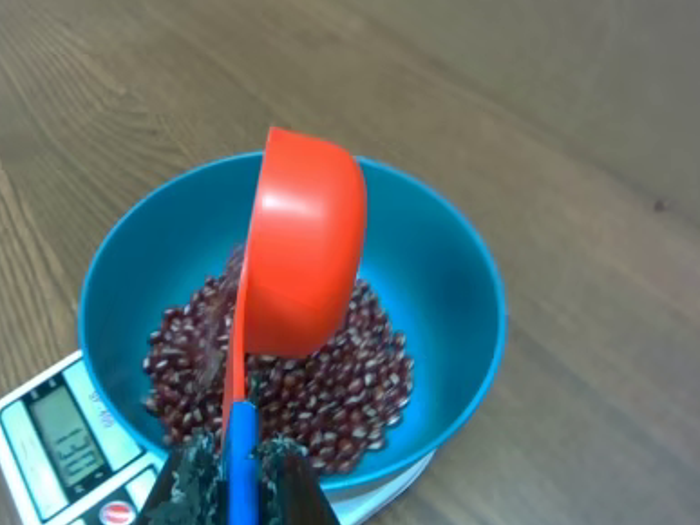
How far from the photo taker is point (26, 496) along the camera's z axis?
0.254 meters

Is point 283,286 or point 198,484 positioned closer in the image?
point 198,484

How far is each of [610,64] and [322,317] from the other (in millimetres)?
369

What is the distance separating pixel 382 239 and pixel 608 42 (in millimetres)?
240

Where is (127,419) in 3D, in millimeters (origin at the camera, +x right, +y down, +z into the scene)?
(-80, 57, 203)

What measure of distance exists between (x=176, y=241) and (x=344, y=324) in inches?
3.64

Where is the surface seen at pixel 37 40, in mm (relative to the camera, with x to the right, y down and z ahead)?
(-312, -222, 544)

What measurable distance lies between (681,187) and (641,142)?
3.9 cm

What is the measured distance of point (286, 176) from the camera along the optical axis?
14.1 cm

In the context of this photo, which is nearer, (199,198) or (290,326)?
(290,326)

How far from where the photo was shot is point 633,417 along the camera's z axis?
0.331 meters

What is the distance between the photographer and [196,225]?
0.289 meters

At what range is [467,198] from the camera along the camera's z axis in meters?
0.434

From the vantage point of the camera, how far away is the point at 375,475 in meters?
0.187

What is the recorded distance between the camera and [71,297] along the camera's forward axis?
0.346 metres

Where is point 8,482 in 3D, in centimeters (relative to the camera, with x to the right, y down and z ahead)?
(-16.3, 10.6, 25.8)

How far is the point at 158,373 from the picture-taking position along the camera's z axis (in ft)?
0.834

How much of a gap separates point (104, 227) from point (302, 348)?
289 millimetres

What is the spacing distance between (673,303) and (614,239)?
2.16 inches

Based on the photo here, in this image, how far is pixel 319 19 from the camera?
1.953 feet

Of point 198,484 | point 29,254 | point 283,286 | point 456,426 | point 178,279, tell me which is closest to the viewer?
point 198,484

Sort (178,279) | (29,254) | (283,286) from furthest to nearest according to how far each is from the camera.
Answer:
1. (29,254)
2. (178,279)
3. (283,286)

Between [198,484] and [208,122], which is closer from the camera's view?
[198,484]
